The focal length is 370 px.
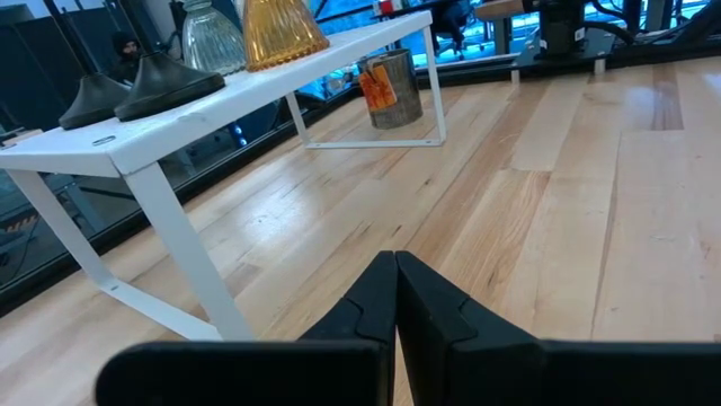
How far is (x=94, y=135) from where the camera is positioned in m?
0.202

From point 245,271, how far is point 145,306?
0.283 feet

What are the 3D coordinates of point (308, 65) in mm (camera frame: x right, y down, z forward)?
(-34, -86, 223)

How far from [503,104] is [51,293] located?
589 mm

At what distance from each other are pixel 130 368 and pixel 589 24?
677 mm

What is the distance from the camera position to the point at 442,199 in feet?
1.090

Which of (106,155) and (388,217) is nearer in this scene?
(106,155)

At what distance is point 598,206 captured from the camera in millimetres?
265

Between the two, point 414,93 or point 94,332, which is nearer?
point 94,332

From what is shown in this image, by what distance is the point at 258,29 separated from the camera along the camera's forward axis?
279mm

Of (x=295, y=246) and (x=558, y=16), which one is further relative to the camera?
(x=558, y=16)

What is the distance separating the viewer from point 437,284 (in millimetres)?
82

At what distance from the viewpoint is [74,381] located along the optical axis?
0.812 feet

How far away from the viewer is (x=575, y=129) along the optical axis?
388mm

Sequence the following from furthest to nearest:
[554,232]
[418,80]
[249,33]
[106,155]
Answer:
[418,80], [249,33], [554,232], [106,155]

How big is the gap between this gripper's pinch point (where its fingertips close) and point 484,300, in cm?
13.1

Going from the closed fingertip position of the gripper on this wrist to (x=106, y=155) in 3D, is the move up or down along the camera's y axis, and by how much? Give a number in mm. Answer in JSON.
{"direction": "up", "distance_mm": 40}

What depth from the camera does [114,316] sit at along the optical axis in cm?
30.5

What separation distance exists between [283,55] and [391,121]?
282 mm

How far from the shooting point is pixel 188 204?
19.14 inches

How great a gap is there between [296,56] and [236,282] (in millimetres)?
187

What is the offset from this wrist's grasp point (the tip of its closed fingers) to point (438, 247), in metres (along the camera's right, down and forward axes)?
(0.046, 0.011, 0.163)

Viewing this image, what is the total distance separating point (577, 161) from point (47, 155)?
388 mm

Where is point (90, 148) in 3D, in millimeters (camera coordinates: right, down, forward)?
(-125, -27, 166)

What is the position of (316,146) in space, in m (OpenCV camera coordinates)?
(-0.073, -0.093, 0.563)

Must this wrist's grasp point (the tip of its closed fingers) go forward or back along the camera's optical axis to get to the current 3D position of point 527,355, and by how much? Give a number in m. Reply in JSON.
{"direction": "back", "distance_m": 0.072}

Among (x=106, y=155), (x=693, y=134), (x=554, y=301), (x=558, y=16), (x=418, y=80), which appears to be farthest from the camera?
(x=418, y=80)
